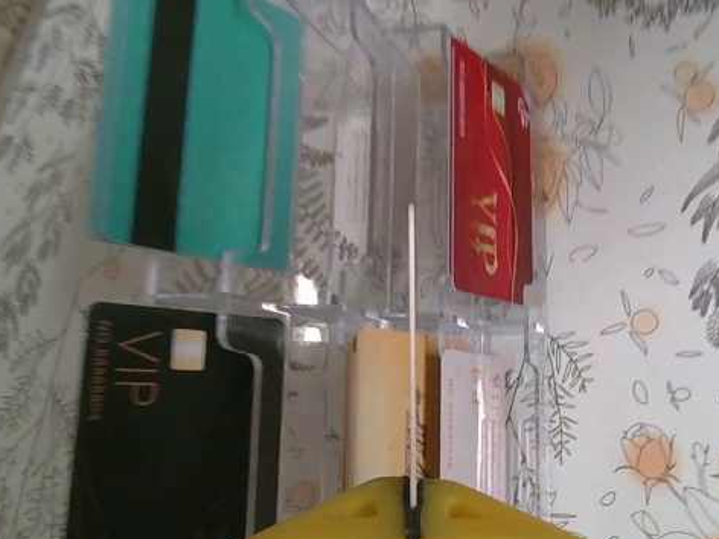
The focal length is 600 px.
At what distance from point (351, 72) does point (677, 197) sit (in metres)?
0.148

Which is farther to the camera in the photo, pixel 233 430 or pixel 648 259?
pixel 648 259

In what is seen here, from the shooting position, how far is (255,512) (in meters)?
0.161

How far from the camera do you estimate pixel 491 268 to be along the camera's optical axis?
200 millimetres

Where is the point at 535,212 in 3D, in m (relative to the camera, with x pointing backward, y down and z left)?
(-0.231, -0.022, -0.070)

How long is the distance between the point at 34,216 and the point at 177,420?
20.5 centimetres

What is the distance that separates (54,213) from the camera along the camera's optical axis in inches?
12.17

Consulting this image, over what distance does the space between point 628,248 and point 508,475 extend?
96mm

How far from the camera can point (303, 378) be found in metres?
0.248

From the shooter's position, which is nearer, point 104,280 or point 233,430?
point 233,430

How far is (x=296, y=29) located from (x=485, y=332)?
0.415ft

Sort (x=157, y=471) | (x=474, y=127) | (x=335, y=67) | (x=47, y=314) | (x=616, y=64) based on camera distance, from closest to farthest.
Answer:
(x=157, y=471)
(x=474, y=127)
(x=616, y=64)
(x=335, y=67)
(x=47, y=314)

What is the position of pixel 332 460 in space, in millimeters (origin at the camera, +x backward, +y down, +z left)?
(-237, 77, 10)

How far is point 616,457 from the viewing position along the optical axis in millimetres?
204

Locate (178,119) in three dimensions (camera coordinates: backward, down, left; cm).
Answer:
(-16.8, -4.1, 4.9)

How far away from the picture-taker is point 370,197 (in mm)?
255

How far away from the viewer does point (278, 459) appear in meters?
0.169

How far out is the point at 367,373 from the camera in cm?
16.6

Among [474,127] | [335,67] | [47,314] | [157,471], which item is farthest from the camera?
[47,314]

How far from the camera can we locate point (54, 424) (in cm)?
28.4

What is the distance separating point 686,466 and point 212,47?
20.6 centimetres

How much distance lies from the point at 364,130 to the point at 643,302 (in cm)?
13.5

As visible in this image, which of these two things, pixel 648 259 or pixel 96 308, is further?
pixel 648 259
